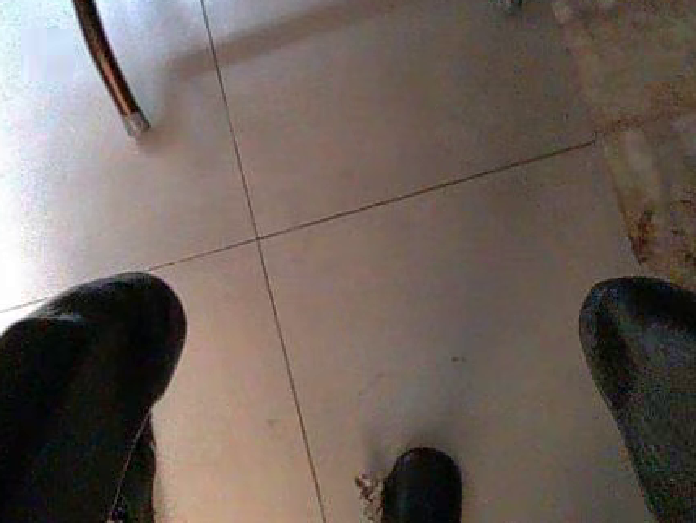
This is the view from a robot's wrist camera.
> depth from camera for the spot at (5, 17)
In m, please.
0.748
> What's the range from the camera to the tiled floor at pixel (430, 142)? In m, please.
0.673
> camera to the spot at (450, 177) distance pls
In m, please.
0.667
> What depth would a depth sensor at the camera report for the spot at (567, 210)? In m, please.
0.655
> In three-dimensional space, how far apart are the tiled floor at pixel (430, 142) and the spot at (456, 281)? In m, please.
0.145
> Estimate how far the spot at (609, 265) lies from the spot at (450, 177) in the physical scene. In m, please.
0.176
> Quick check: how far is the spot at (52, 244) from the spot at (5, 17)? In m, please.
0.284
> Please tell me the depth of the spot at (456, 281) as seen from the camera. In m, please.
0.654
